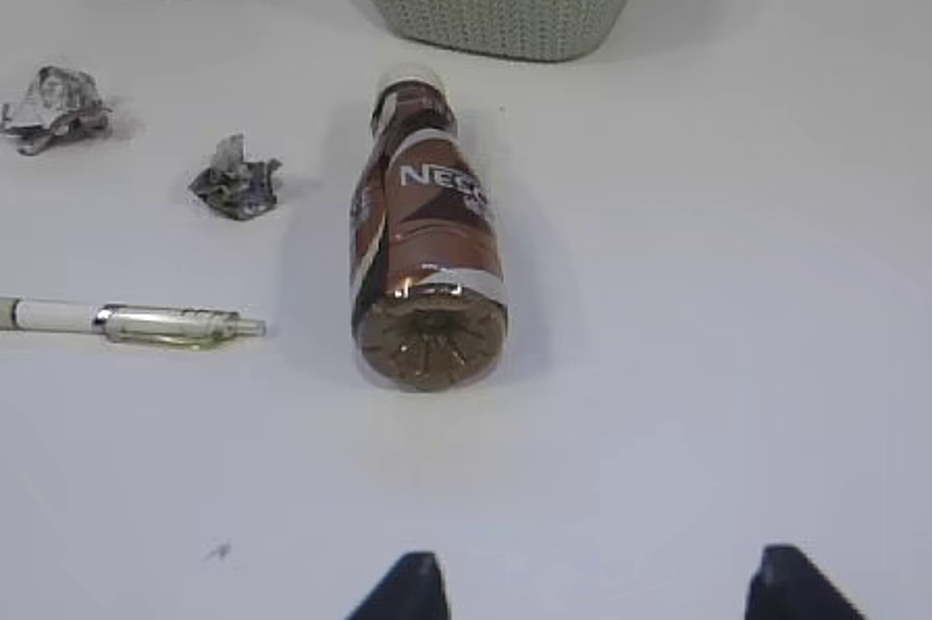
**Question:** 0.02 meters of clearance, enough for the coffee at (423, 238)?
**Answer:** no

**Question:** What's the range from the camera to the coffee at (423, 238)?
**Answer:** In this image, the depth of the coffee at (423, 238) is roughly 37.4 centimeters.

